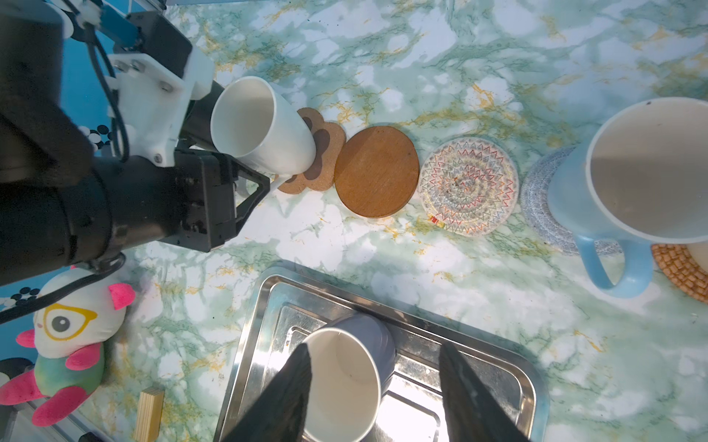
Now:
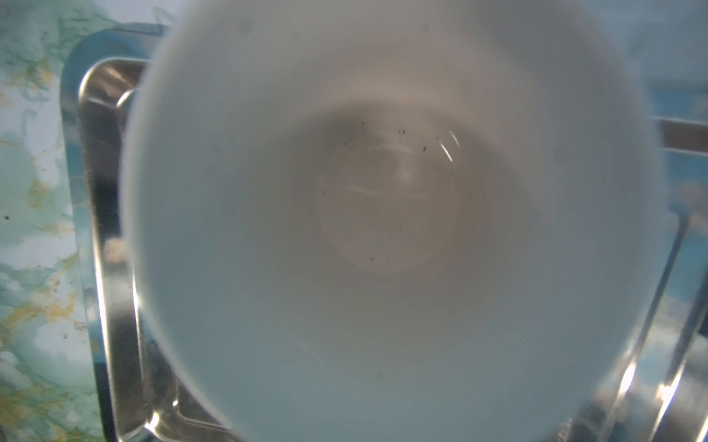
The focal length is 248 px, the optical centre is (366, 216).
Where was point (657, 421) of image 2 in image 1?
out of view
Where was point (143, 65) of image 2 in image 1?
[276, 276]
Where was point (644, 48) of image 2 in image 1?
[464, 311]
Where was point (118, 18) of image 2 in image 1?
[271, 255]
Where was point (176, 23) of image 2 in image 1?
[291, 262]
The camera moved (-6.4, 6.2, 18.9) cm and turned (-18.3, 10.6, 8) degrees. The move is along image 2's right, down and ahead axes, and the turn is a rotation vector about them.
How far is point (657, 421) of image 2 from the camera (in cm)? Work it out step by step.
Match in image 1: out of view, so can't triangulate
Estimated depth ≈ 13.7 cm
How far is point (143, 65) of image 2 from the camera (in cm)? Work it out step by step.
Match in image 1: (276, 276)
Lens distortion: small, but non-square pixels can throw off triangulation
Estimated depth ≈ 12.3 cm
